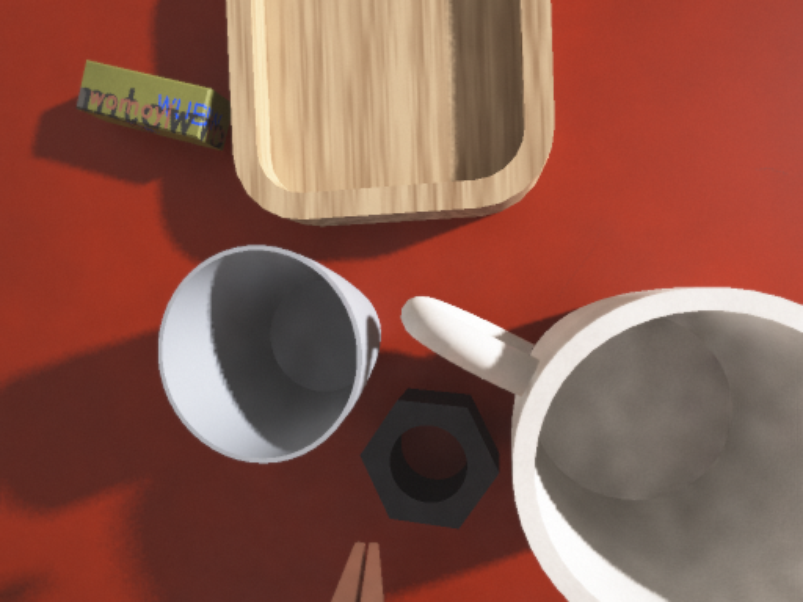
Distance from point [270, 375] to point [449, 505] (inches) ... 2.9 inches
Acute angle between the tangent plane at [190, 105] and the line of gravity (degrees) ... 90°
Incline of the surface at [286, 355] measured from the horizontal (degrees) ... 1°
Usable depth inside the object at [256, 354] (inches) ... 2.0 inches
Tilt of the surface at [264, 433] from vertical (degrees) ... 7°
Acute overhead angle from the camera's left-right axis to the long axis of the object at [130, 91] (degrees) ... 16°
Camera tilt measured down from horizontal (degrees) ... 79°
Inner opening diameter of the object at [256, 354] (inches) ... 2.1 inches
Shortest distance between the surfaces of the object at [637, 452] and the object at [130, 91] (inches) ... 3.8 inches
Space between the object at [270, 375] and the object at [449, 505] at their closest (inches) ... 0.4 inches
